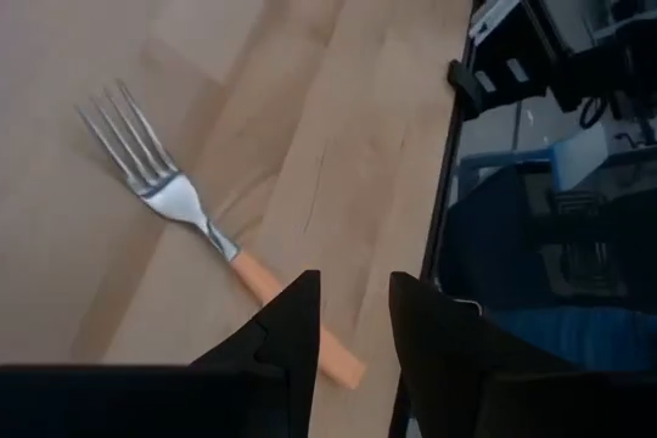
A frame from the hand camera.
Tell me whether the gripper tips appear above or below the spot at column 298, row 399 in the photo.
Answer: The gripper tips appear above the spot at column 298, row 399 in the photo.
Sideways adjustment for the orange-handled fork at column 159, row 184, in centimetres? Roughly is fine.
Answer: 9 cm left, roughly.
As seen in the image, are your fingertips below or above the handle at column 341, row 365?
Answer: In the image, the fingertips are above the handle at column 341, row 365.
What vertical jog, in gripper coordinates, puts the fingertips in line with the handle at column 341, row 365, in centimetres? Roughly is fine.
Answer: Shift 11 cm down.
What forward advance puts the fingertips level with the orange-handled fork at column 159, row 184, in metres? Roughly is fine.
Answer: Approximately 0.08 m.
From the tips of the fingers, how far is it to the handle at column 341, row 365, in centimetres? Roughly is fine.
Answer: The handle at column 341, row 365 is 14 cm away.
